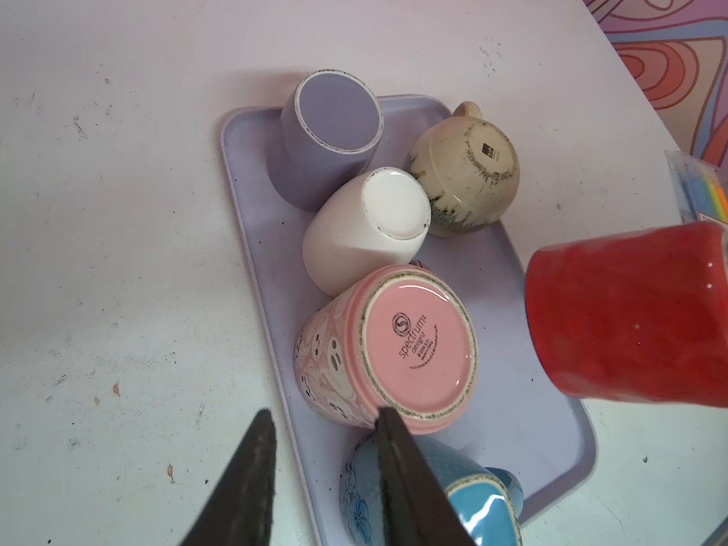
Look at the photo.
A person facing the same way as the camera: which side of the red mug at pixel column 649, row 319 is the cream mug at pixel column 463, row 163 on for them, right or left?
Left
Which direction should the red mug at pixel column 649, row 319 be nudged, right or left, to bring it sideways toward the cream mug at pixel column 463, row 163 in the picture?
Left
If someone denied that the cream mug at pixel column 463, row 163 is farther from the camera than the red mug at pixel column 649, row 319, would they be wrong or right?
Wrong
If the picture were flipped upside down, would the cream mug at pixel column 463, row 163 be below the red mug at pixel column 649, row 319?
Yes
